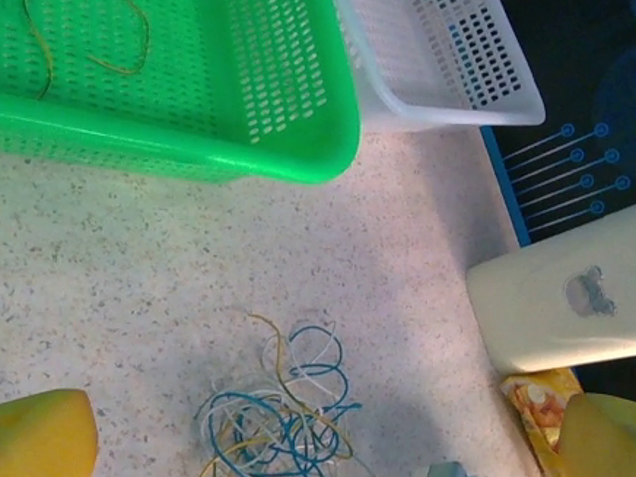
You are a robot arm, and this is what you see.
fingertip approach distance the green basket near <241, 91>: 362 millimeters
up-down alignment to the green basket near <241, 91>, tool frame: 40 millimeters down
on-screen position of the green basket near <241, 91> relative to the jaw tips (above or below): Above
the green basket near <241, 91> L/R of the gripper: Left
